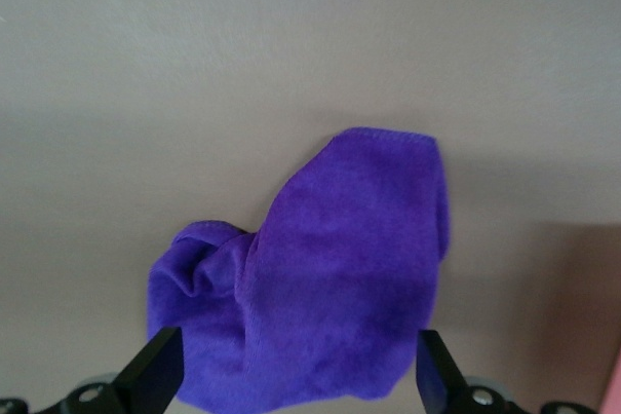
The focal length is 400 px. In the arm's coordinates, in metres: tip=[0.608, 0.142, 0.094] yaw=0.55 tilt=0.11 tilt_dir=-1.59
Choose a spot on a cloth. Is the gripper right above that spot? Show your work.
Cloth: pixel (311, 272)
Spot straight below the gripper: (318, 266)
Offset right in the image ≈ -0.005 m
Offset up in the image ≈ -0.004 m
Image right, in the arm's axes = (cos(yaw), sin(yaw)) = (cos(0.55), sin(0.55)) = (0.853, 0.523)
Image up, in the arm's axes = (-sin(yaw), cos(yaw)) = (-0.523, 0.853)
Move = offset right × image right + offset up × image up = -0.005 × (0.853, 0.523) + (-0.004) × (-0.523, 0.853) = (-0.002, -0.006) m
Goal = tip + move = (0.608, 0.142) + (-0.002, -0.006) = (0.606, 0.136) m
Distance to move = √((-0.002)² + (-0.006)²) = 0.006 m
Lined up (within 0.02 m)? 0.006 < 0.02, so yes
